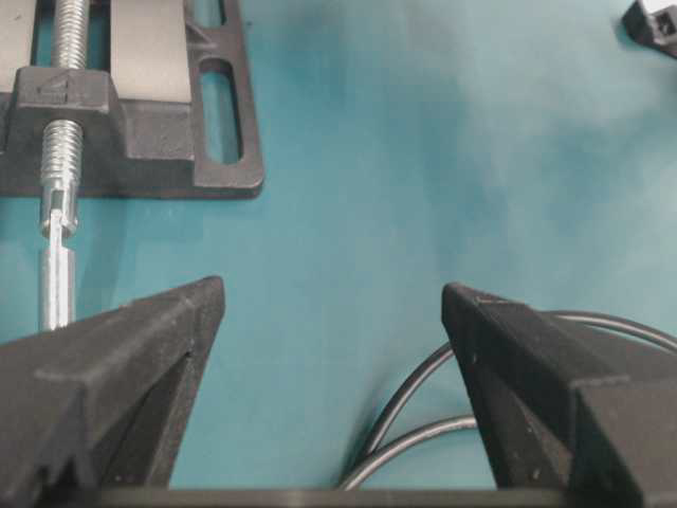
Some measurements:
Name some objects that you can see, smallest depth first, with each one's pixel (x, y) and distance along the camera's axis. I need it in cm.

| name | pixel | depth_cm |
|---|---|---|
| black cable | [382, 456] | 24.5 |
| black cable | [412, 383] | 26.2 |
| black plastic part | [132, 148] | 27.5 |

